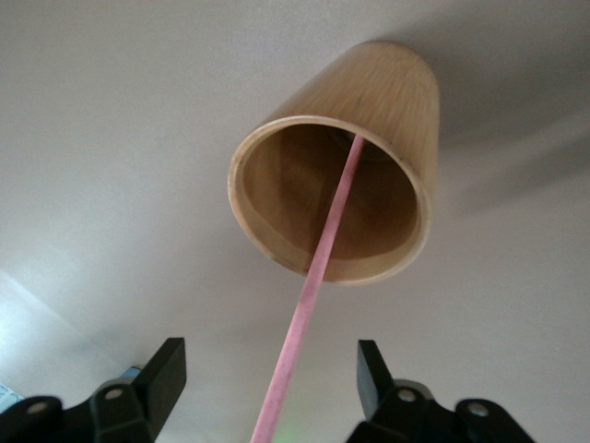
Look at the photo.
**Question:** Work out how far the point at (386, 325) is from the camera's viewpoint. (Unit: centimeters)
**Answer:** Estimated at 35.8 centimeters.

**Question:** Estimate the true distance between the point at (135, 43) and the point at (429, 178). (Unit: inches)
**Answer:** roughly 10.0 inches

